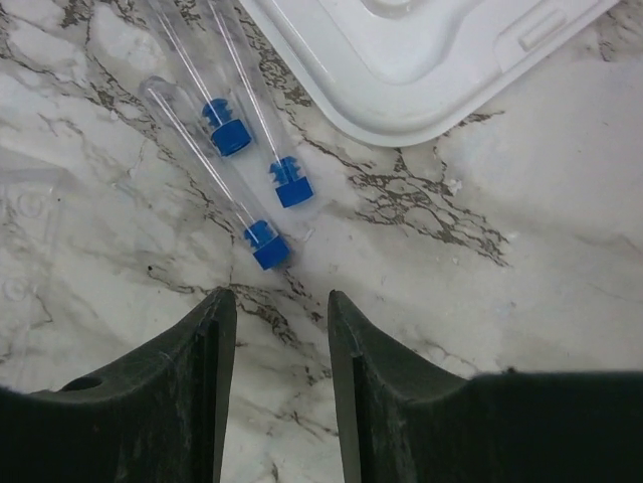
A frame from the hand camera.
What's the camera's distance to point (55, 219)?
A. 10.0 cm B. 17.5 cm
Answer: B.
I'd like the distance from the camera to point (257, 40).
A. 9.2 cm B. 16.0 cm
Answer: B.
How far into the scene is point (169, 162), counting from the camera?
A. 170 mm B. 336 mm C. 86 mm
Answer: A.
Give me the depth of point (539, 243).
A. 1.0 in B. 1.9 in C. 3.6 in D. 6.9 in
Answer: D.
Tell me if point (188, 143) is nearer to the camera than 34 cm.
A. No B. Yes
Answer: B.
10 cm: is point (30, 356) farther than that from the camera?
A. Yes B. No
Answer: A.
